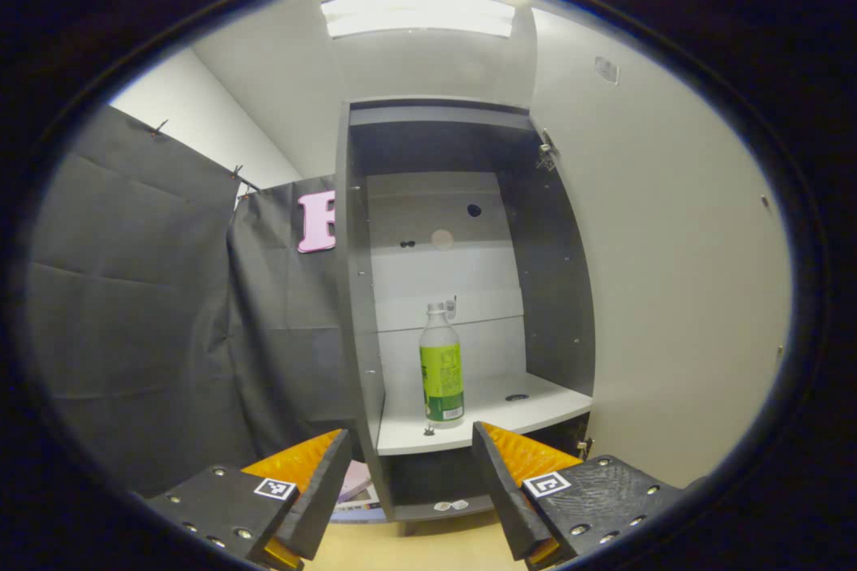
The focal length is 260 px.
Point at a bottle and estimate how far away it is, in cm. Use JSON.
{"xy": [439, 339], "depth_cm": 37.5}
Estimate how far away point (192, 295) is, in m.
0.79
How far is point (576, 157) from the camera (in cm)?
29.1
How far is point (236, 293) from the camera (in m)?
1.02
